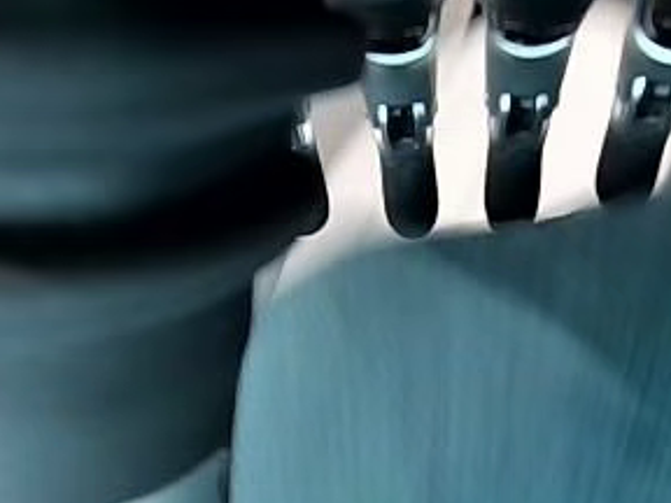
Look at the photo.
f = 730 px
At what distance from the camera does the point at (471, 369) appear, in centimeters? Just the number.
8.8
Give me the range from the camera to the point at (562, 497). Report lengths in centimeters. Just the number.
8.0
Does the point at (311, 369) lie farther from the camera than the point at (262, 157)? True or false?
True
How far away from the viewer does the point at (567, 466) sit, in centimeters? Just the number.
8.1
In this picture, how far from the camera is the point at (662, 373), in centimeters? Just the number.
8.0
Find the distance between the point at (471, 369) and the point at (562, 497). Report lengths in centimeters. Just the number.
1.8
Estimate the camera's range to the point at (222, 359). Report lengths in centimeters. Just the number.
6.7
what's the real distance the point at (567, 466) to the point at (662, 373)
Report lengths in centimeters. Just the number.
1.5
